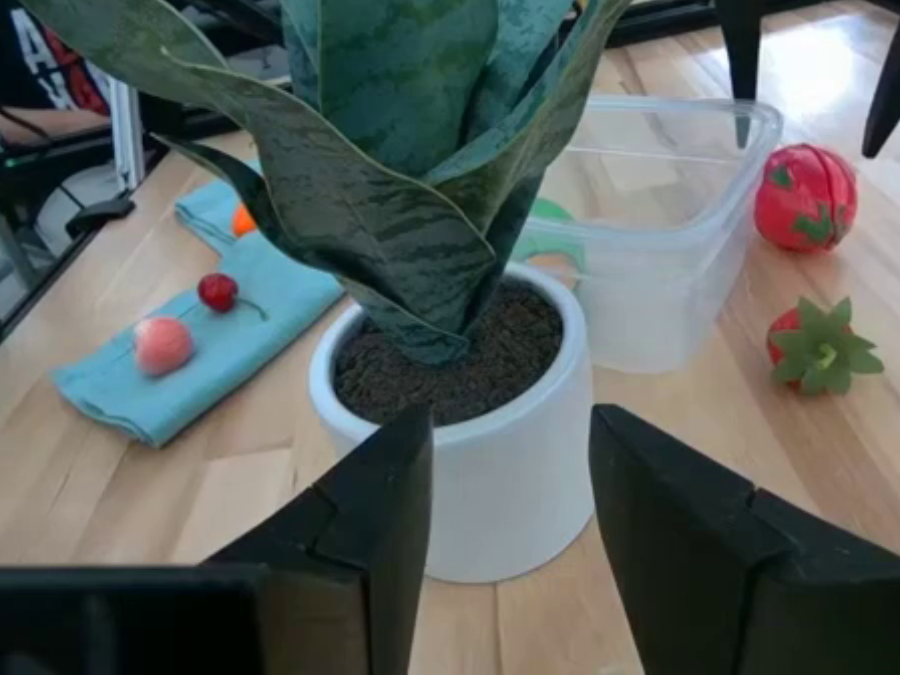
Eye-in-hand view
Input: Name the horizontal direction in the image that the teal cloth near (149,404) should be moved to align with the gripper. Format: JSON
Output: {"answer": "right"}
Input: Where the toy strawberry near (806,201) is the reference, is the teal cloth near (149,404) right or left of it in the photo? Format: JSON
Output: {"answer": "left"}
Input: Does sliding the teal cloth near (149,404) across to the white plant pot near (511,455) bring it closer to the camera or take it farther from the camera? Format: JSON
Output: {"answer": "closer"}
